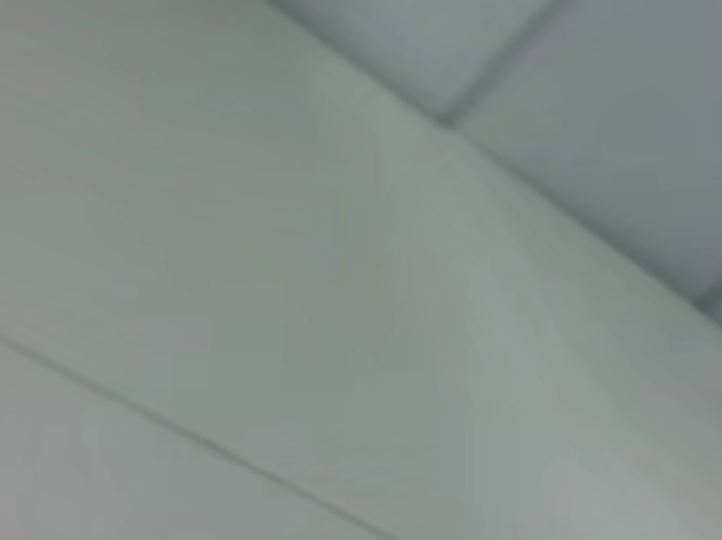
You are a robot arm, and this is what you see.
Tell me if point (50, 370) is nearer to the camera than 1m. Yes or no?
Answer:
yes
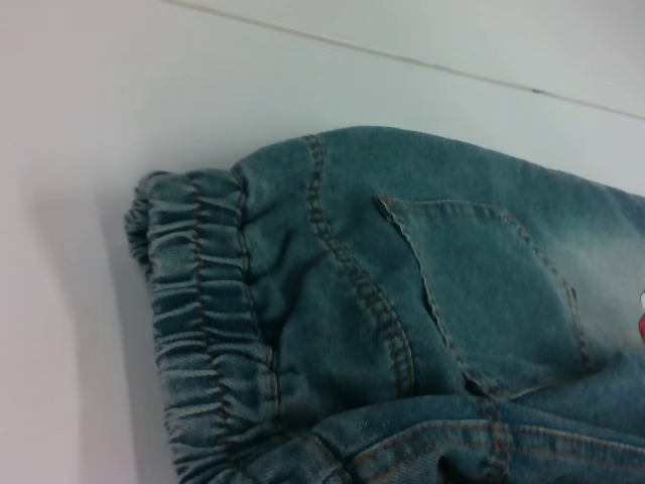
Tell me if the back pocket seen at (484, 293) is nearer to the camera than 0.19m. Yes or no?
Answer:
no
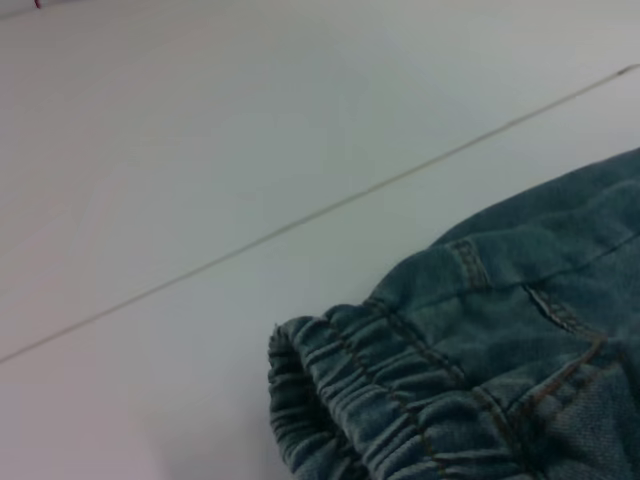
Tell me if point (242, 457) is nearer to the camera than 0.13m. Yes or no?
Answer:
no
